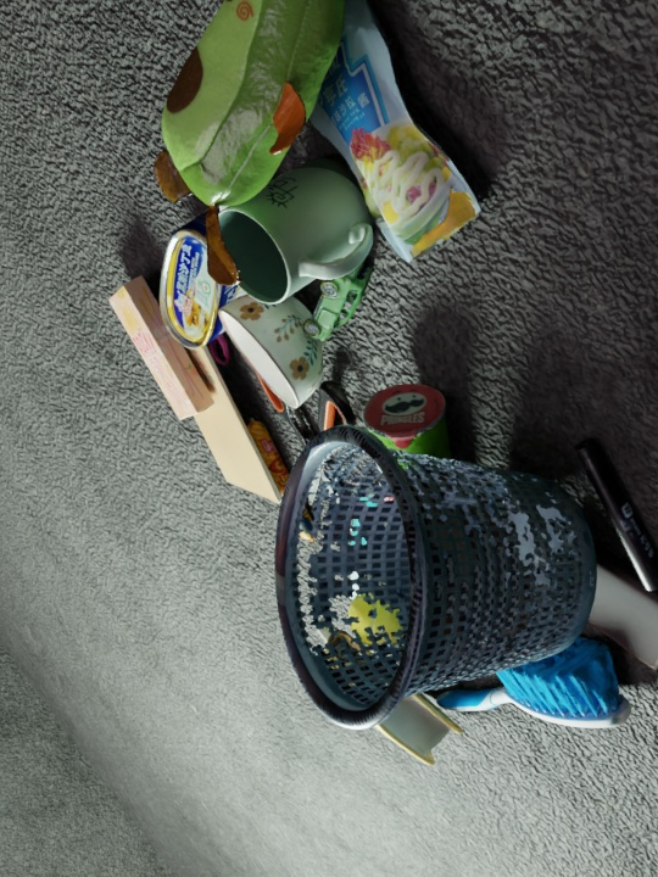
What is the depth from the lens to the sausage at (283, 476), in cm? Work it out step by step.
Edge pixels: (255, 418), (308, 520)
Physical span across the view ≈ 12.6 cm
Span in pixels = √((308 − 255)² + (520 − 418)²) = 115 px
Focal length ≈ 1120 px
Distance = focal length × physical span ÷ span in pixels = 1120 × 12.6 ÷ 115 = 122.7 cm
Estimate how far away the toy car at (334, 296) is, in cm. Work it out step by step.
Edge pixels: (370, 260), (308, 334)
Physical span across the view ≈ 8.1 cm
Span in pixels = √((370 − 308)² + (334 − 260)²) = 97 px
Distance = focal length × physical span ÷ span in pixels = 1120 × 8.1 ÷ 97 = 93.5 cm
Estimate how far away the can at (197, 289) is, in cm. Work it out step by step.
Edge pixels: (198, 216), (197, 347)
Physical span across the view ≈ 12.5 cm
Span in pixels = √((198 − 197)² + (347 − 216)²) = 131 px
Distance = focal length × physical span ÷ span in pixels = 1120 × 12.5 ÷ 131 = 106.9 cm
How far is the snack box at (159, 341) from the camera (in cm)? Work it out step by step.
Edge pixels: (121, 286), (199, 412)
Physical span across the view ≈ 16.1 cm
Span in pixels = √((199 − 121)² + (412 − 286)²) = 148 px
Distance = focal length × physical span ÷ span in pixels = 1120 × 16.1 ÷ 148 = 121.8 cm
